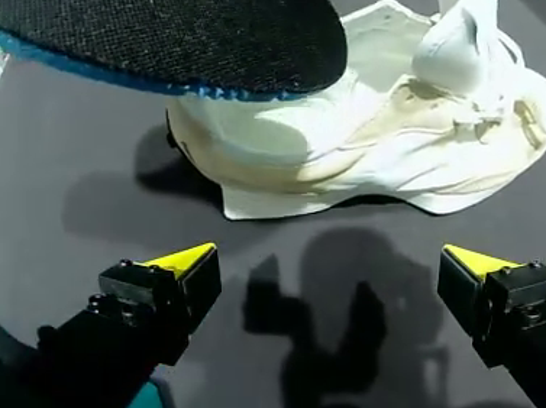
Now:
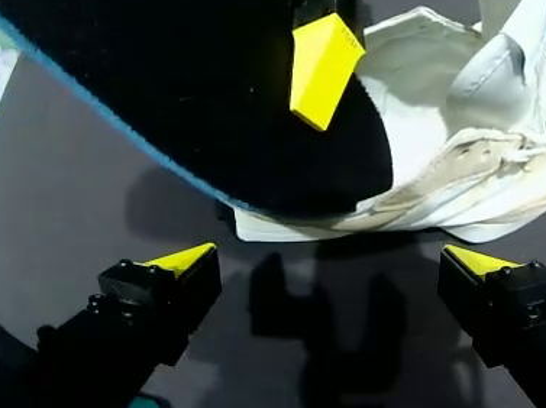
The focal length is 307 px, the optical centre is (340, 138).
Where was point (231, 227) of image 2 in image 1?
[218, 208]
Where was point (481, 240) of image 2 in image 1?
[444, 212]
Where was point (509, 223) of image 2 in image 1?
[469, 194]
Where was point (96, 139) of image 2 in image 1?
[90, 136]
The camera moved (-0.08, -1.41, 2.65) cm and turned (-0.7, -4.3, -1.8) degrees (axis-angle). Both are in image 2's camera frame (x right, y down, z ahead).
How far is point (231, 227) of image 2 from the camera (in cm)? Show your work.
Same point in image 1: (218, 208)
Lens distortion: too large to triangulate
Estimated depth: about 19.4 cm
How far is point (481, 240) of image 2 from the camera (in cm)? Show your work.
Same point in image 1: (444, 212)
Lens distortion: too large to triangulate
Estimated depth: about 18.0 cm
